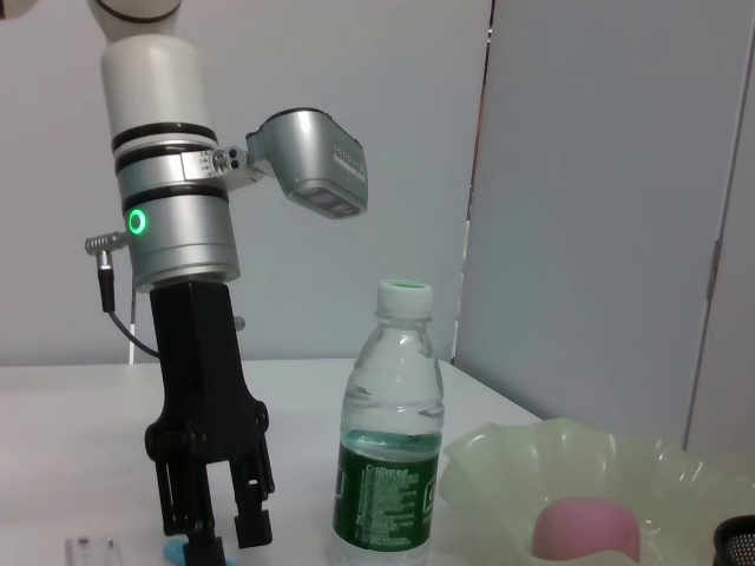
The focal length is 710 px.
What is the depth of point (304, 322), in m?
0.879
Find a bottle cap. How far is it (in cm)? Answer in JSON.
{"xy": [402, 300], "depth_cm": 39.7}
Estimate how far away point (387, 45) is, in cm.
84.3
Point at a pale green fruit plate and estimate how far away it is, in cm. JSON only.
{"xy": [504, 472], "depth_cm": 52.3}
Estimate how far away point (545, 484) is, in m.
0.537
